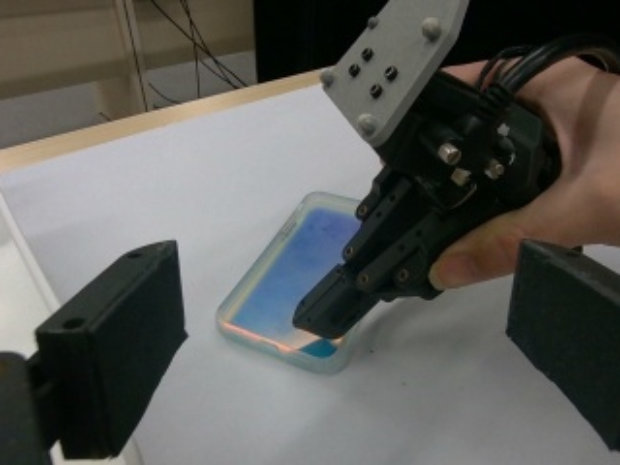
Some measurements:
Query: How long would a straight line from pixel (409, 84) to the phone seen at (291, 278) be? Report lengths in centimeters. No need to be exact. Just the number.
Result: 17
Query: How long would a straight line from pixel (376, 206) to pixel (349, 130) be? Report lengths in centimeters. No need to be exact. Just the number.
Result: 27
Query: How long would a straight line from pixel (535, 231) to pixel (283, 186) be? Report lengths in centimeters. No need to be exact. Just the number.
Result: 24
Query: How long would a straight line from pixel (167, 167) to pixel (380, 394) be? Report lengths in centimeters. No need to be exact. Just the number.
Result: 28
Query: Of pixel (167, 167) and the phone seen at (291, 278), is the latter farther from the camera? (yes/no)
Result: no
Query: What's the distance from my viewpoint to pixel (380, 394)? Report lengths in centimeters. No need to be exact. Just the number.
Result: 21
